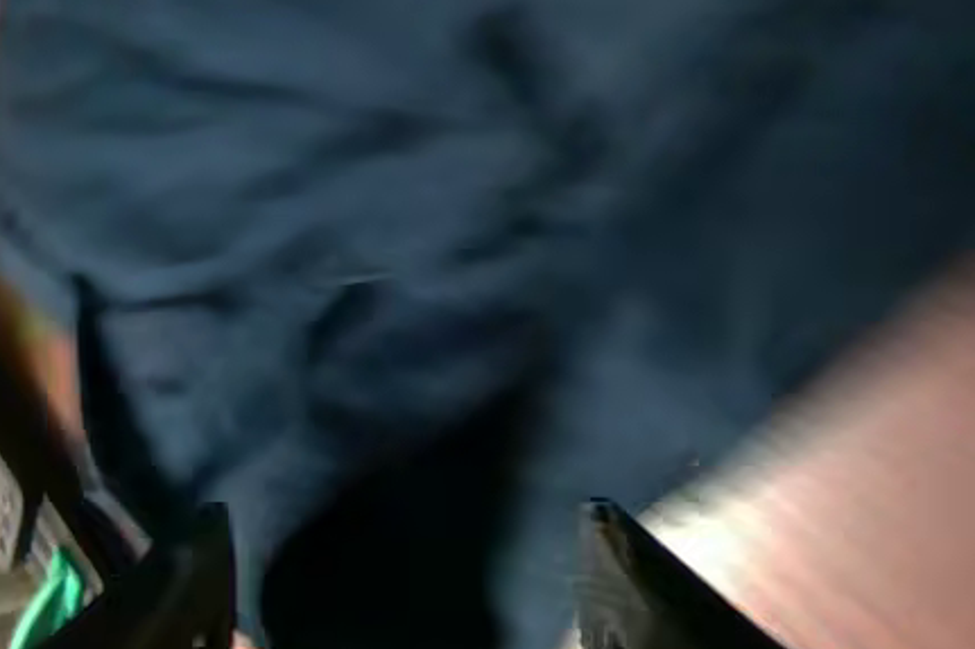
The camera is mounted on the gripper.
With the gripper as reference, the blue fabric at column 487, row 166 sits to the right.
In the wrist camera image, pointing straight at the blue fabric requires the gripper to move up.
The along-axis distance from the fingertips to the blue fabric works out to 88 mm.
